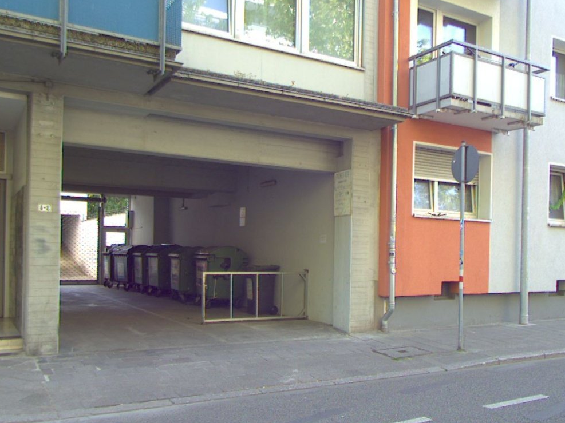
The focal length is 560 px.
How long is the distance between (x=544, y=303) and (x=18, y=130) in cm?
1124

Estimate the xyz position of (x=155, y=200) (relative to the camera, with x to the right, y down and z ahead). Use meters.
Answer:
(-4.31, -0.34, 19.28)

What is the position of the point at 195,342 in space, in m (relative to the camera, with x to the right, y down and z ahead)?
(-1.29, 1.88, 8.29)

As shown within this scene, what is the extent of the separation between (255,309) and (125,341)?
4359 mm

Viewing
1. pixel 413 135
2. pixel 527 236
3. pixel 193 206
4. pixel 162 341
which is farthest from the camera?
pixel 193 206

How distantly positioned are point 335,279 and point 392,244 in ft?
4.03

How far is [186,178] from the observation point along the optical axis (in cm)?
1404

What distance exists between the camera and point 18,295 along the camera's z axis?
7.63 metres

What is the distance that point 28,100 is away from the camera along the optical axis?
7568 mm

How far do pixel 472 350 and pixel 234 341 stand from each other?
3.66 meters

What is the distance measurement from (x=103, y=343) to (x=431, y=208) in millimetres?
6723

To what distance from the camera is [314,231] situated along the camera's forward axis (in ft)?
37.1

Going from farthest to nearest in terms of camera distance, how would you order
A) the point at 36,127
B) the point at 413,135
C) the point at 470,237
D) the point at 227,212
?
the point at 227,212 > the point at 470,237 > the point at 413,135 > the point at 36,127

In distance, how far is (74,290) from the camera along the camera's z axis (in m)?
16.2

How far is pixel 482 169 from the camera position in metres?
11.7

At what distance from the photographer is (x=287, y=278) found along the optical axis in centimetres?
1215

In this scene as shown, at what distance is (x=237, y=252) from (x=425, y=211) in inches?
187

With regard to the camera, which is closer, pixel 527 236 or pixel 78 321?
pixel 78 321

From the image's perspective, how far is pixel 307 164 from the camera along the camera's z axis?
1037 cm

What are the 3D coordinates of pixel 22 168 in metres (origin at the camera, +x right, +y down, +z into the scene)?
(-3.47, -0.55, 7.62)

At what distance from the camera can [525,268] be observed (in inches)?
480

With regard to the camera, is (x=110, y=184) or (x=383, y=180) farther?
(x=110, y=184)

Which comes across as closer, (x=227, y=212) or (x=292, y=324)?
(x=292, y=324)
